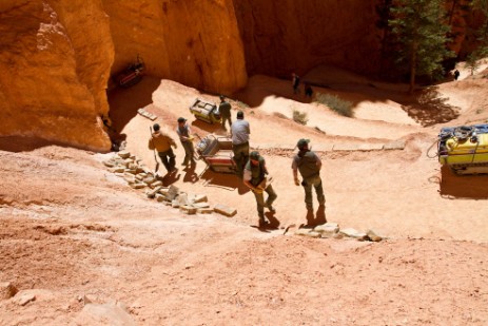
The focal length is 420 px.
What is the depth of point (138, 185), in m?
10.44
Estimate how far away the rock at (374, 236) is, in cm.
743.0
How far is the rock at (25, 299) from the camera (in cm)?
457.0
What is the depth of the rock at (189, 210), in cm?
926.6
